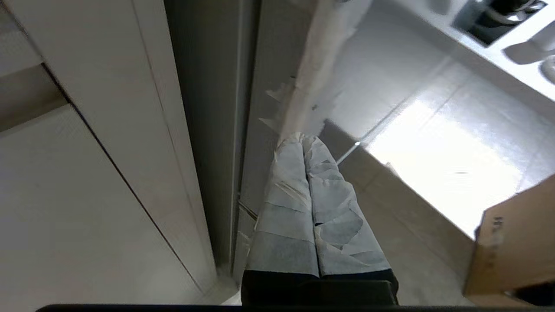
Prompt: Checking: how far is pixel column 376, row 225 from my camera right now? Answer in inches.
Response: 50.3 inches

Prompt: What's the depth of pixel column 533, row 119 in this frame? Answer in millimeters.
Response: 1718 millimeters

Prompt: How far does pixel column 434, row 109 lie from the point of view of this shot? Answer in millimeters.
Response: 1680 millimeters

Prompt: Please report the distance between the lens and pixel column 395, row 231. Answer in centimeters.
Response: 127.7 centimeters

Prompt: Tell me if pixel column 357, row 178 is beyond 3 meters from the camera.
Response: No

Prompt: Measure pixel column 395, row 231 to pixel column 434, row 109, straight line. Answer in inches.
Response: 33.5 inches

